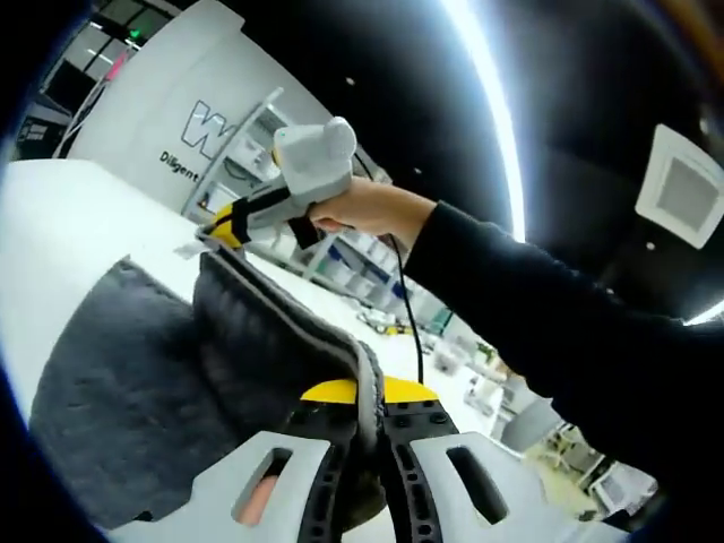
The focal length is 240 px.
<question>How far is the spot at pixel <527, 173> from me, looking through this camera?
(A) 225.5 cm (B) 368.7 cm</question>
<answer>A</answer>
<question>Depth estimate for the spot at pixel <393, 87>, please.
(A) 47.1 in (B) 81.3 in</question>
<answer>B</answer>
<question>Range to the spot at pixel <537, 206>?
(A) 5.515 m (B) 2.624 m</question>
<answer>B</answer>
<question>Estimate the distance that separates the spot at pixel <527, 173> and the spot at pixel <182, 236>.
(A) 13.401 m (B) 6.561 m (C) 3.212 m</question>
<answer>C</answer>
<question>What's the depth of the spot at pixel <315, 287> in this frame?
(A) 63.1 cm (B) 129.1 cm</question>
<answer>B</answer>
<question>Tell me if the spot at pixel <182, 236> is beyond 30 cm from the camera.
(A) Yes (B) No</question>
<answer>A</answer>
